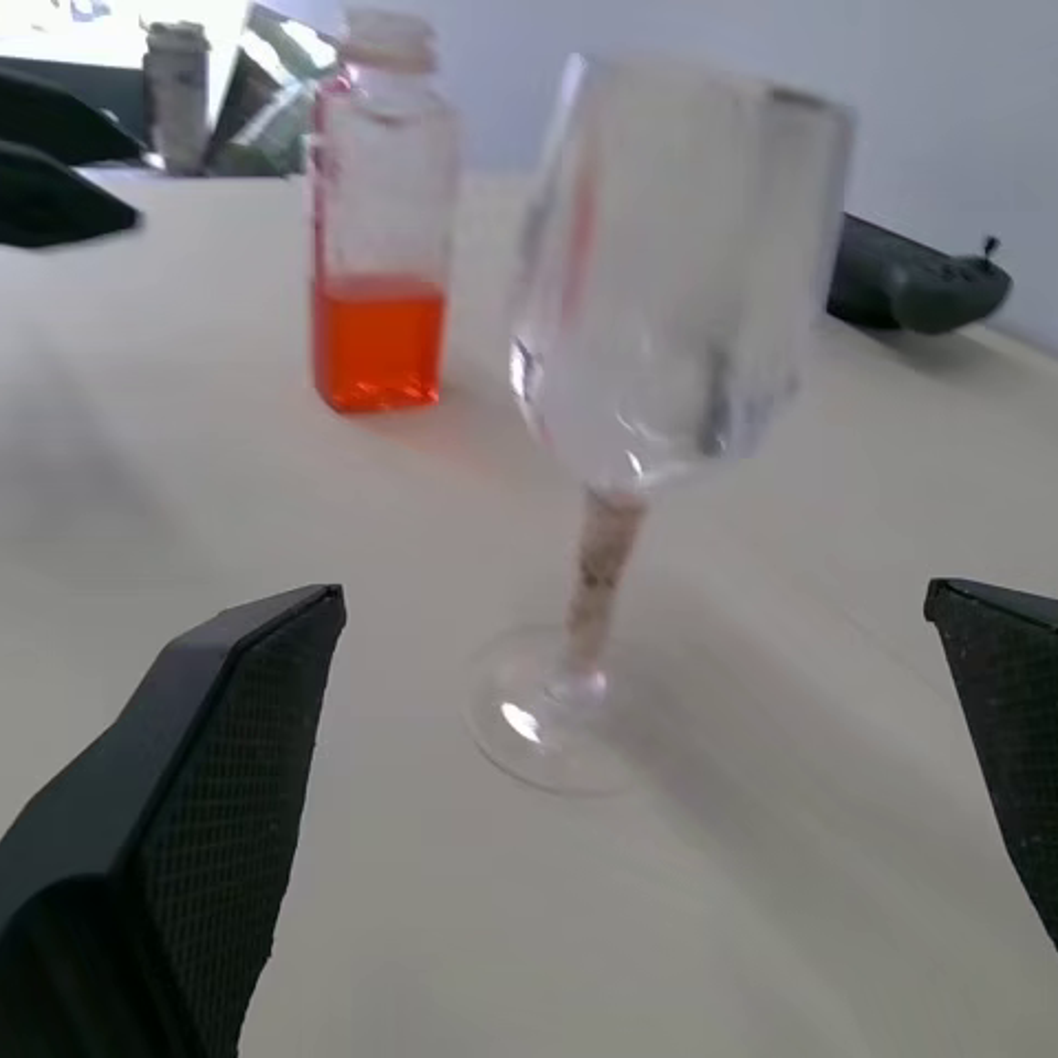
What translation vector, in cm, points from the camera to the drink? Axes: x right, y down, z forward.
(-7.2, -9.0, 36.9)
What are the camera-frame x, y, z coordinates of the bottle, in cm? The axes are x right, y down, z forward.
(-6.2, -14.3, 32.6)
